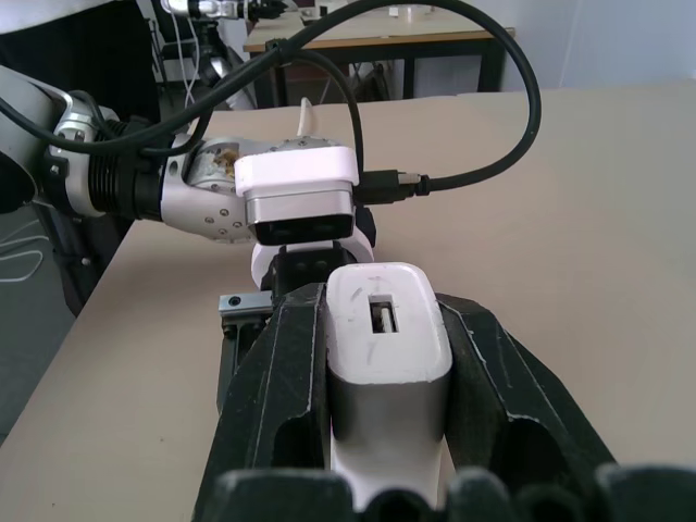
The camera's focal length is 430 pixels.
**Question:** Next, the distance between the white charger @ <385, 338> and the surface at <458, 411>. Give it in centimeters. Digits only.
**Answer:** 1.7

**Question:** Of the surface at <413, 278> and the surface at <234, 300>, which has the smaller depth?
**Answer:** surface at <413, 278>

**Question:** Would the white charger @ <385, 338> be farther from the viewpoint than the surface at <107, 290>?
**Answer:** No

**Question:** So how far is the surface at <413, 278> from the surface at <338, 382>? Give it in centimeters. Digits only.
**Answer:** 3.0

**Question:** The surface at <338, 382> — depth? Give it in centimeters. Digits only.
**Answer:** 7.2

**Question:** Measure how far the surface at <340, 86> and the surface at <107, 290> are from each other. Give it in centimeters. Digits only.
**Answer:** 22.3

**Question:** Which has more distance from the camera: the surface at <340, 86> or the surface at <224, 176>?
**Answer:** surface at <224, 176>

